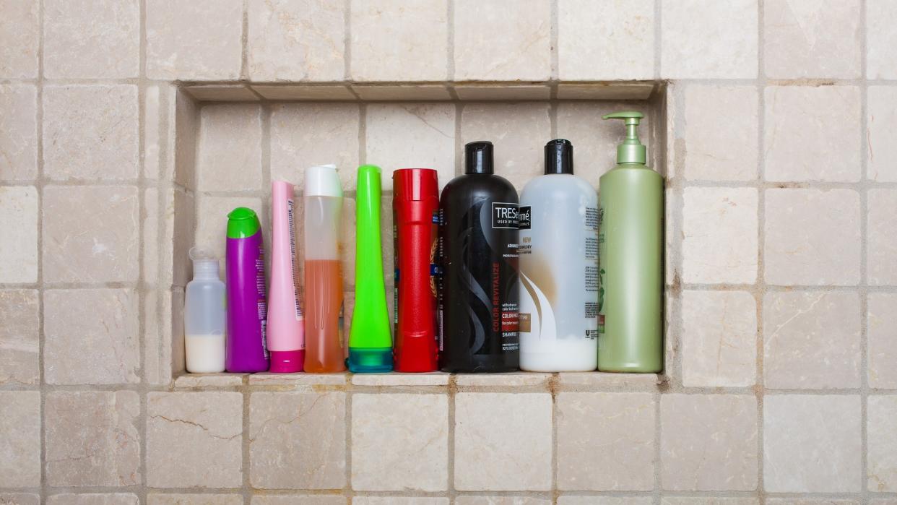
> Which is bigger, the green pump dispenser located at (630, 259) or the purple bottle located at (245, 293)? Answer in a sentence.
The larger object between the purple bottle located at (245, 293) and the green pump dispenser located at (630, 259) turns out to be the green pump dispenser.
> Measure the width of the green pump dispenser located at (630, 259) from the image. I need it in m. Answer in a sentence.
Edge to edge, the green pump dispenser located at (630, 259) spans 0.066 metres.
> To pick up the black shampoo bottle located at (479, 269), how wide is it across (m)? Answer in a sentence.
In reality, the black shampoo bottle located at (479, 269) is 0.077 metres wide.
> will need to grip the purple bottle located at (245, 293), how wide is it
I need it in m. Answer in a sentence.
The estimated width of the purple bottle located at (245, 293) is 0.039 metres.
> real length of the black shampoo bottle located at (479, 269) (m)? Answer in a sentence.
In real life, the black shampoo bottle located at (479, 269) is about 0.241 metres long.
